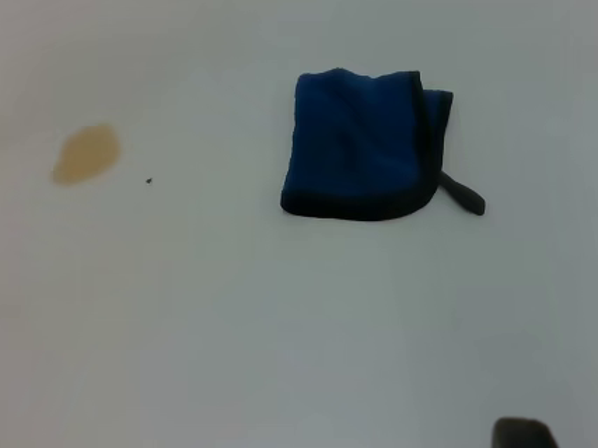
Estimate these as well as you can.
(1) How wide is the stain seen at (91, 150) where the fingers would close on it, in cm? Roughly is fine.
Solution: Around 5 cm
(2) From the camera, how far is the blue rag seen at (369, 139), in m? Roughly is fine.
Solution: Around 0.59 m
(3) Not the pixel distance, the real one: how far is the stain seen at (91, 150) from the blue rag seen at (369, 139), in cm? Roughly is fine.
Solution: Around 20 cm
